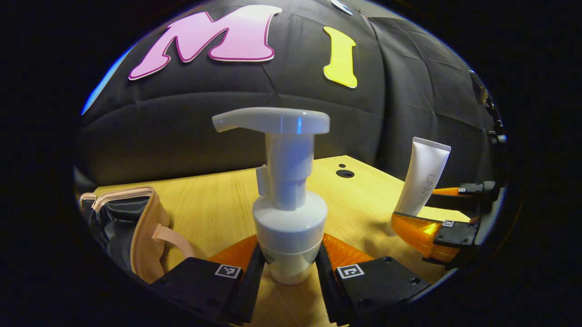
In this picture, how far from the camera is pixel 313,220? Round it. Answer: Roughly 8 cm
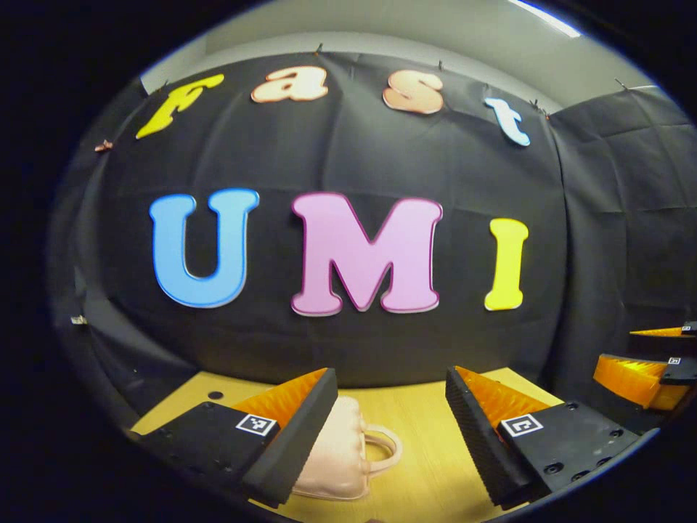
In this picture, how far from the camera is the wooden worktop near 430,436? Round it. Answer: Roughly 39 cm
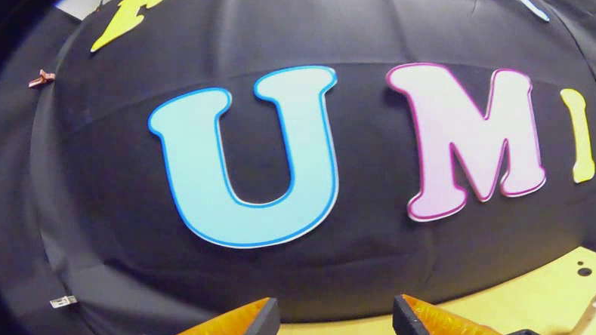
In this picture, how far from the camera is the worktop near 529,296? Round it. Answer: Roughly 31 cm
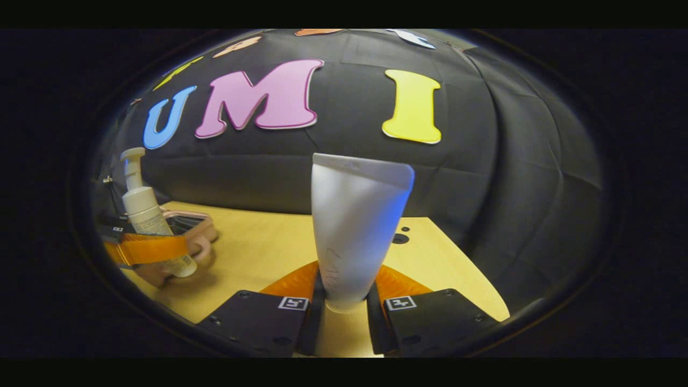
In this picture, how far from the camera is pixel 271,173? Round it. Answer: Roughly 41 cm
